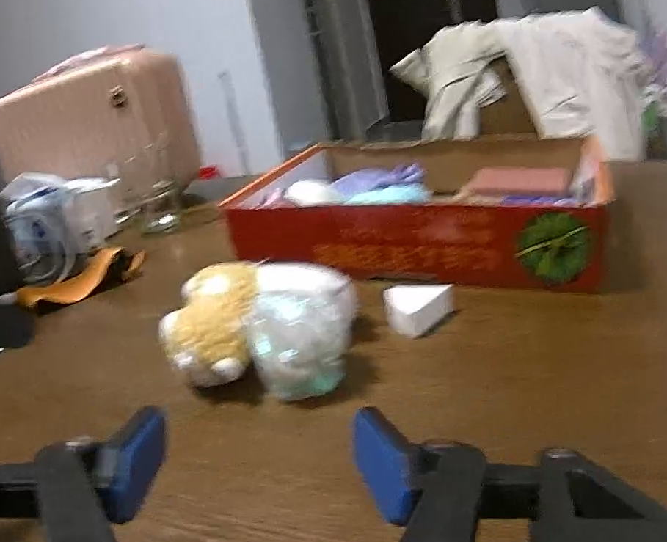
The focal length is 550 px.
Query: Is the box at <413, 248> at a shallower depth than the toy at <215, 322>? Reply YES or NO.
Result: NO.
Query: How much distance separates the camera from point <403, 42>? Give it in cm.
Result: About 460.6 centimetres.
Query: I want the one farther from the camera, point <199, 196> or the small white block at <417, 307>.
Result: Point <199, 196>.
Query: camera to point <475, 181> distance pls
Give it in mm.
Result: About 560 millimetres.
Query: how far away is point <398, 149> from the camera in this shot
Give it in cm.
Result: About 63.0 centimetres.
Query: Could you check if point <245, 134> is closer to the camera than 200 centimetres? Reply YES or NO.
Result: NO.
